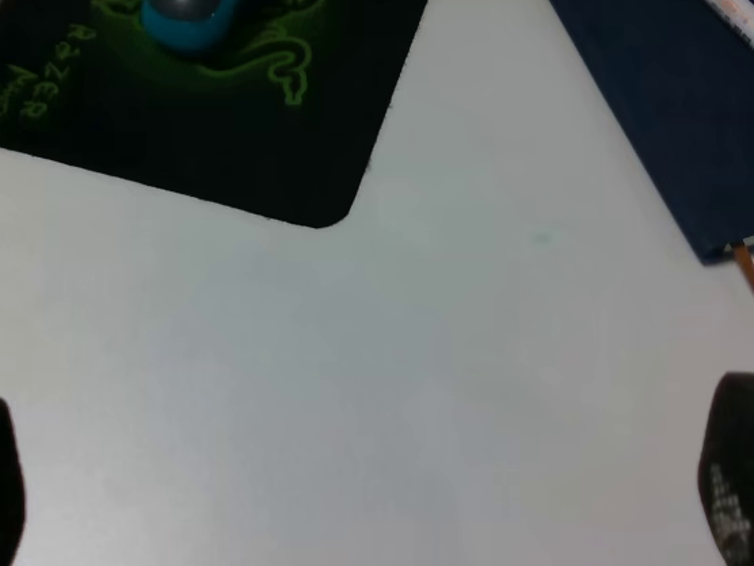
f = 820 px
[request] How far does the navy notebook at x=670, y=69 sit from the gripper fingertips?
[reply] 0.379 m in a straight line.
